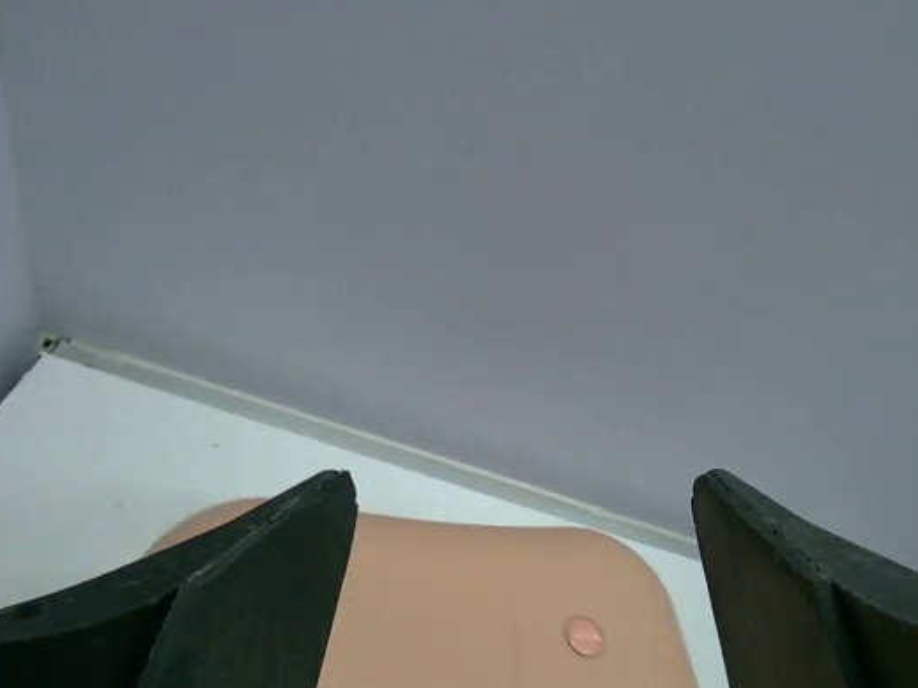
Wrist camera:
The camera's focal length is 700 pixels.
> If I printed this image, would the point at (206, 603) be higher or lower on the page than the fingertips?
Lower
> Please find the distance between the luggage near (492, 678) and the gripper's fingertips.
Approximately 0.29 m
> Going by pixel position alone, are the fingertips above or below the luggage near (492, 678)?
Above
